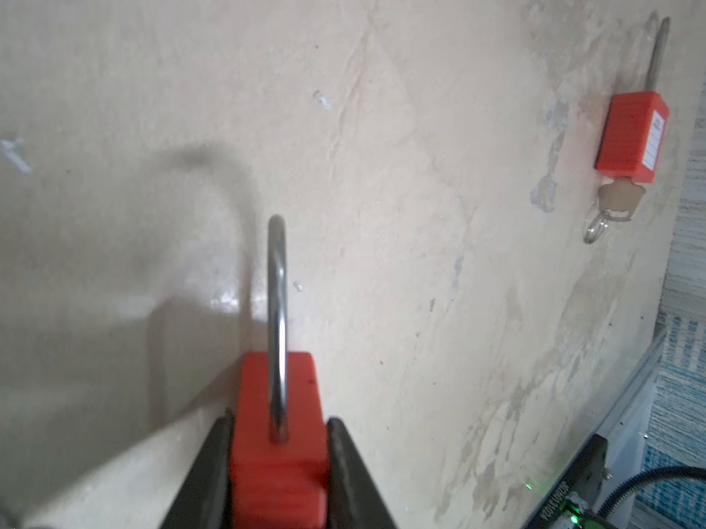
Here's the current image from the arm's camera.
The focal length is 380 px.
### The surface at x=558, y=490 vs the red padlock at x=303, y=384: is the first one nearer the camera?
no

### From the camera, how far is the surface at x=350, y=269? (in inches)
5.3 in

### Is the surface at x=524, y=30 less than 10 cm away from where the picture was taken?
no

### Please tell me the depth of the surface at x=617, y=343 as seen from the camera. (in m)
0.416 m

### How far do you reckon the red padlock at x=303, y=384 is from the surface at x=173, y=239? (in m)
0.048 m

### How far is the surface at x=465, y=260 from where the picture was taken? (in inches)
7.4 in

